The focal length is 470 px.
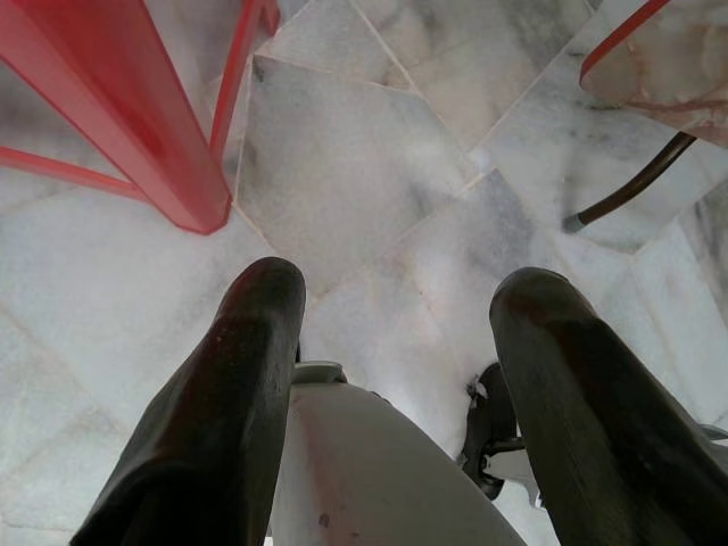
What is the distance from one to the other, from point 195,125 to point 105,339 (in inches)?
12.74

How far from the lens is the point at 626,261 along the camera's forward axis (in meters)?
0.731

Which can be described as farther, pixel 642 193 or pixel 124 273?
pixel 642 193

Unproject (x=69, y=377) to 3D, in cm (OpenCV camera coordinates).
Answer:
(-36.2, 12.6, 57.1)

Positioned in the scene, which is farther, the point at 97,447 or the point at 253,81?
the point at 253,81

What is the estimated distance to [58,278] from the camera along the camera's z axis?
1.881 feet

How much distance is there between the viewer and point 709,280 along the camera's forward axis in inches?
29.99

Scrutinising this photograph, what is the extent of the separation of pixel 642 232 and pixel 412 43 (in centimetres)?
46.8

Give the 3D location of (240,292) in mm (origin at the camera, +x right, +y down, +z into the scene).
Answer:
(-23, 3, 85)

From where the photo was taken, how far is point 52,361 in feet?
1.864

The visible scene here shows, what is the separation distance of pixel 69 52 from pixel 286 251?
0.401m

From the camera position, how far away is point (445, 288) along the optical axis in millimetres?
668

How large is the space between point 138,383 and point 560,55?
78.2 cm

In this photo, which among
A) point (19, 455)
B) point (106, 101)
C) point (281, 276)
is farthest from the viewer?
point (19, 455)

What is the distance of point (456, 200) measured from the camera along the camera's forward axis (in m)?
0.679

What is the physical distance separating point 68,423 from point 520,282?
64.2 centimetres

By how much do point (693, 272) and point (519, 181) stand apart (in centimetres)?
34.1

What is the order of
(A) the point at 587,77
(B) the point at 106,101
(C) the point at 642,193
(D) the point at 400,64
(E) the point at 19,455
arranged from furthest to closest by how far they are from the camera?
(C) the point at 642,193 → (D) the point at 400,64 → (E) the point at 19,455 → (A) the point at 587,77 → (B) the point at 106,101

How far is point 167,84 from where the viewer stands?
339 mm

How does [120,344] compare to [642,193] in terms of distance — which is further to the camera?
[642,193]

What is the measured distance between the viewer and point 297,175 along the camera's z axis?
0.636m

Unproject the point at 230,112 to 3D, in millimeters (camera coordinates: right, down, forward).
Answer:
(-150, -182, 518)

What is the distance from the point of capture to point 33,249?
1.869ft
